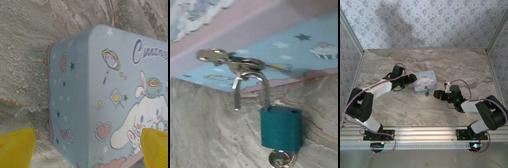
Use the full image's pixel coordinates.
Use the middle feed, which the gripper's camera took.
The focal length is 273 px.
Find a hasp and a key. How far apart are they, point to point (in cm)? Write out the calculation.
Hasp: pixel (219, 56), depth ~ 14.2 cm
Key: pixel (282, 159), depth ~ 16.9 cm
Gap across the image ~ 6.9 cm
Depth gap = 16.9 - 14.2 = 2.7 cm
Total distance = sqrt(gap across the image**2 + depth gap**2) = sqrt(6.9**2 + 2.7**2) = 7.4 cm
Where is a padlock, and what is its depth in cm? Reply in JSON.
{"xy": [281, 127], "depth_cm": 15.4}
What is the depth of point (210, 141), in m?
0.251
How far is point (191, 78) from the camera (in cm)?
19.5
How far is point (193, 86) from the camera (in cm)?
31.1
